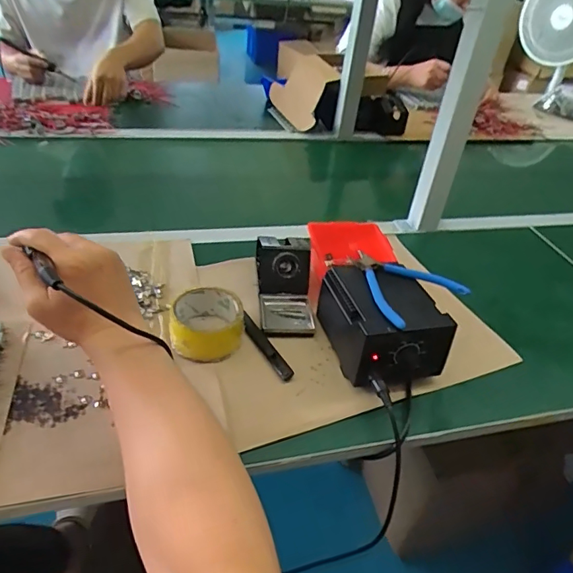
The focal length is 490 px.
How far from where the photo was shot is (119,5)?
1.267 m

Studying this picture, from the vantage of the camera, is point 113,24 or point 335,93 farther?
point 113,24

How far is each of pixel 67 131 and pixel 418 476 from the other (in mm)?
1070

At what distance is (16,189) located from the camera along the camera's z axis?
1051 mm

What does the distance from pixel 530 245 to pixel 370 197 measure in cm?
63.0

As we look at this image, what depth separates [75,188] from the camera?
1060 mm

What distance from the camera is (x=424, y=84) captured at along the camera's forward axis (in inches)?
58.49

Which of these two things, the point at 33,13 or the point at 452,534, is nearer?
the point at 452,534

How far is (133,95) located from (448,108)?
0.846 m

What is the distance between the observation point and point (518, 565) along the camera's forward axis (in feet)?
3.650

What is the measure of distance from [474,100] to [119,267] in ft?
1.970

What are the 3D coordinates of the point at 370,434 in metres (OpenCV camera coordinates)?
(0.091, 0.161, 0.535)

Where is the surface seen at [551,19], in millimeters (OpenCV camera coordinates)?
(1024, -1031, 1900)

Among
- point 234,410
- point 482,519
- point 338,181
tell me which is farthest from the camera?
point 338,181

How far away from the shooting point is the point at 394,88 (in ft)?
4.880

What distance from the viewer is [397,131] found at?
1.306 m

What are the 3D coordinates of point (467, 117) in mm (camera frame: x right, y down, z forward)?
(280, -262, 764)

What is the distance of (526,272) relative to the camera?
0.842 metres

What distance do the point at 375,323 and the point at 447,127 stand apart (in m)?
0.409

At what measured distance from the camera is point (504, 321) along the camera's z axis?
753 millimetres

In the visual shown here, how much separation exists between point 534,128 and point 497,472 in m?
1.012

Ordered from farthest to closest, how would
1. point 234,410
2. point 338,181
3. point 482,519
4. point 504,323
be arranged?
point 338,181, point 482,519, point 504,323, point 234,410
